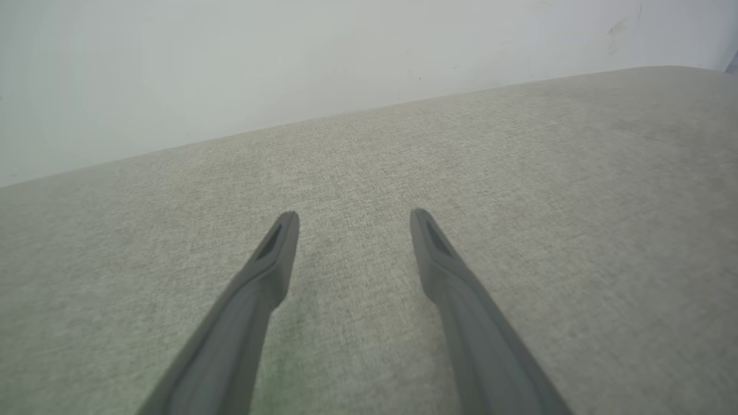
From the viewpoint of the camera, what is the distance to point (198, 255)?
13.4 cm

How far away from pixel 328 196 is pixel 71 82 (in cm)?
45.7

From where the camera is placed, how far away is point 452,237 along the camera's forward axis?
5.18 inches

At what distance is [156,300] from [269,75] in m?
0.388

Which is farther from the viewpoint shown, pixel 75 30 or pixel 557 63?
pixel 557 63

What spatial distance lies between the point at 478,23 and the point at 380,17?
0.568 feet

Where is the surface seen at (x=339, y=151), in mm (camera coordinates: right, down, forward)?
(-22, -35, 210)

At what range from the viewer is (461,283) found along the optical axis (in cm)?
7.2

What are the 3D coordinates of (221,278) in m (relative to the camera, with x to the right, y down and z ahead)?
(-0.065, 0.035, 0.122)

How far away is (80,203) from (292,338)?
198 millimetres

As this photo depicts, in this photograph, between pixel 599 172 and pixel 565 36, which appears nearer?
pixel 599 172

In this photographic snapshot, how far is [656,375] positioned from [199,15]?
1.687ft

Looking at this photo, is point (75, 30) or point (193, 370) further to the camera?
point (75, 30)

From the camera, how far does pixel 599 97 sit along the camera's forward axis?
275 millimetres

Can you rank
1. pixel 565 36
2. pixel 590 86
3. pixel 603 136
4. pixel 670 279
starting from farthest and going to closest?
pixel 565 36 → pixel 590 86 → pixel 603 136 → pixel 670 279

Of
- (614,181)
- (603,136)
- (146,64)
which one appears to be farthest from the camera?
(146,64)

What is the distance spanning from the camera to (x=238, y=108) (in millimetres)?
436

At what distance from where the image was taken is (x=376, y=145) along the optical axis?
0.697ft

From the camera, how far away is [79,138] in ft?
1.303

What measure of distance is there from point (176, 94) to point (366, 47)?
0.966 feet

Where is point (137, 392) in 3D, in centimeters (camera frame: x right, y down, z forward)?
(-7.7, 6.4, 8.7)

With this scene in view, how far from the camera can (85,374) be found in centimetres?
9.2

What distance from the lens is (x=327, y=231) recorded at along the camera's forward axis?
14.1cm
